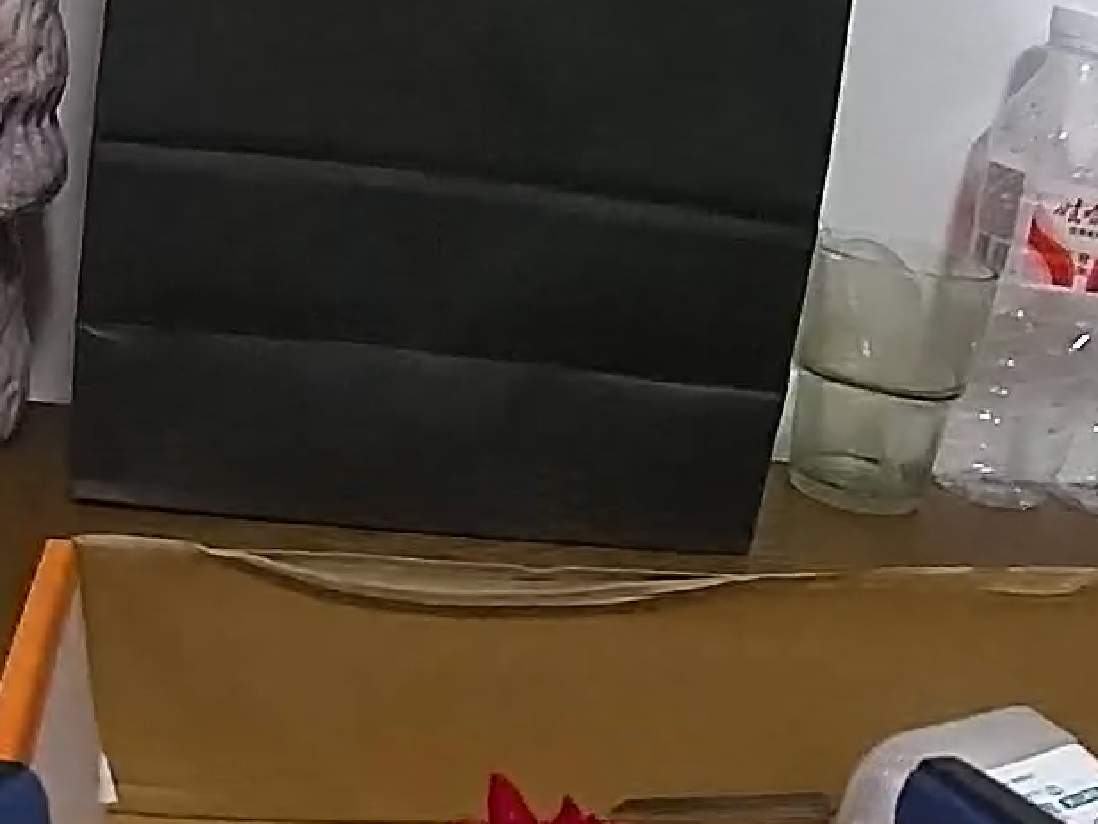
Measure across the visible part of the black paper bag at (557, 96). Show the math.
True span ≈ 25.1 cm
Edges: (103, 36), (831, 133)
Span in pixels = √((831 - 103)² + (133 - 36)²) = 734 px
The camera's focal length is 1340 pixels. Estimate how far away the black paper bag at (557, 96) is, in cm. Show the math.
Distance from the camera = focal length × true span / span in pixels = 1340 × 25.1 / 734 = 45.8 cm
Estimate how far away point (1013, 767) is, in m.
0.278
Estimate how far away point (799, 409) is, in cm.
56.2
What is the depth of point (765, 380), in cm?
47.4
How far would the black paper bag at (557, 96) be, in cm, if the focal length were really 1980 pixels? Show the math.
Distance from the camera = focal length × true span / span in pixels = 1980 × 25.1 / 734 = 67.7 cm
